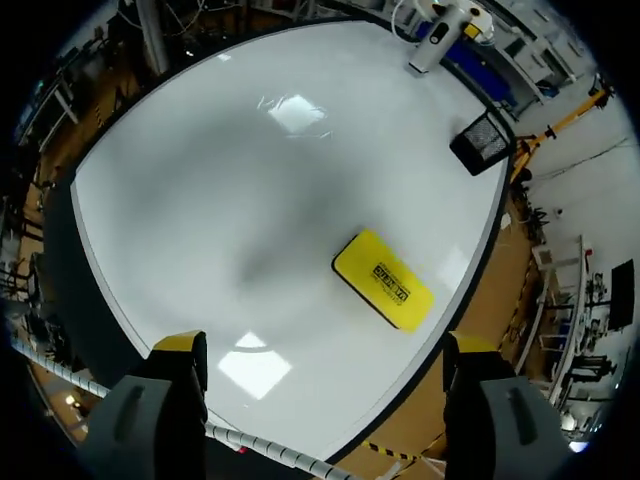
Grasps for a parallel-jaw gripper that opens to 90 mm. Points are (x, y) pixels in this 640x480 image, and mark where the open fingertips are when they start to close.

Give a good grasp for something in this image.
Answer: [[357, 320], [410, 257]]

